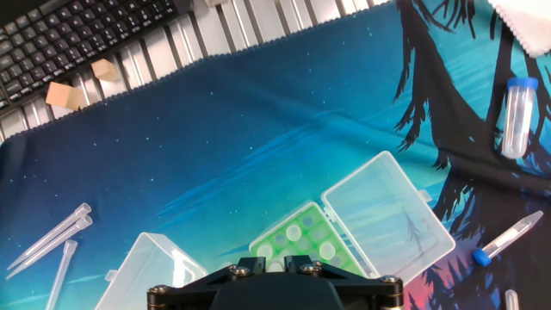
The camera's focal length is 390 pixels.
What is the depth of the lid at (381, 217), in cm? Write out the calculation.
Physical size ≈ 16.0 cm
Opposite edges: (350, 174), (421, 271)
Size in the image = √((421 - 350)² + (271 - 174)²) = 120 px
Distance = focal length × physical size / size in the image = 390 × 16.0 / 120 = 52.0 cm
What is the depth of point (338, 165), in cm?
53.7
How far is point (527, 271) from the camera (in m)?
0.518
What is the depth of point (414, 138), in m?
0.530
